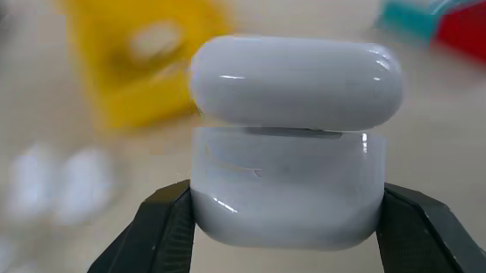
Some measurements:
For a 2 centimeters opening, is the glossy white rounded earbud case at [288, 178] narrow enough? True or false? False
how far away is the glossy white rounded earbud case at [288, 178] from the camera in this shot 8.6 centimeters
